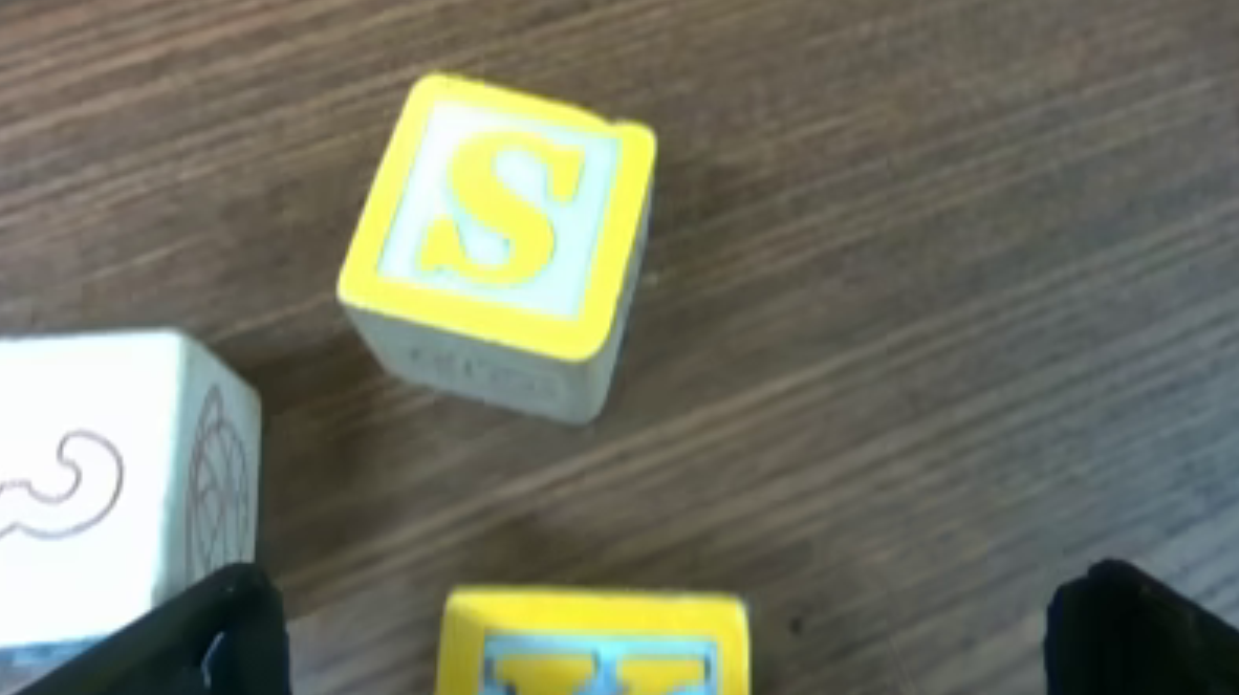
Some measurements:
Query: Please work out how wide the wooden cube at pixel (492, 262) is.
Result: 3.1 cm
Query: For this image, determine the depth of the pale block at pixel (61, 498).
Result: 10.2 cm
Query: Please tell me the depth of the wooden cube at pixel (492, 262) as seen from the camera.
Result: 11.4 cm
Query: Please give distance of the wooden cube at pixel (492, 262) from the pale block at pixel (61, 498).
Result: 4.9 cm
